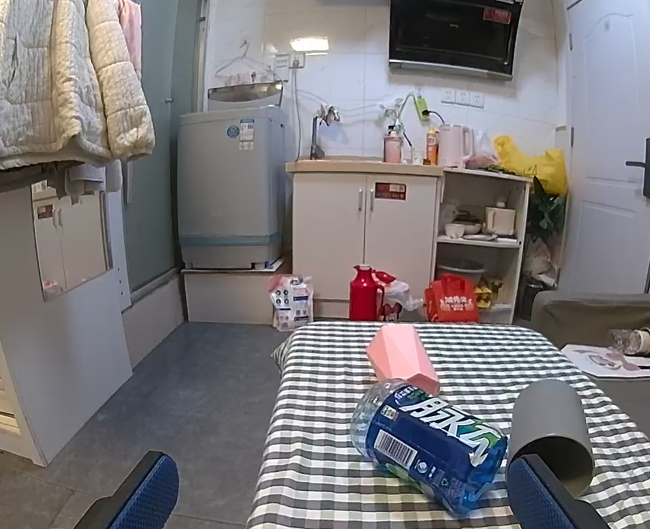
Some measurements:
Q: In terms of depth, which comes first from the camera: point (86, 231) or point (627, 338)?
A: point (627, 338)
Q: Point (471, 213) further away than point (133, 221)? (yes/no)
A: yes
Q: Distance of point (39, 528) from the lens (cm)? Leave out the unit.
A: 63.8
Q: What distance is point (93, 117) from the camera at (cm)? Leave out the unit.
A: 86.6
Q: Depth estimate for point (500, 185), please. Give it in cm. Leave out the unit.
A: 207.3
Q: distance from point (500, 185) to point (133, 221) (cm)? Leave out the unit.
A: 185.8
